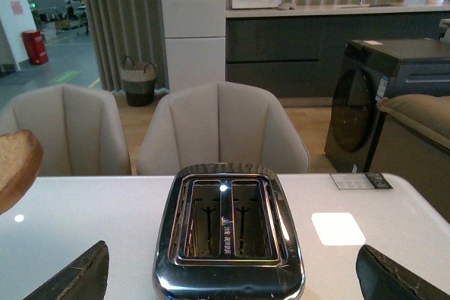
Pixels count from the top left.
fingertips to the toaster at (228,275) along approach axis (millimeters)	123
Fingers up or down in cam image for the toaster at (228,275)	down
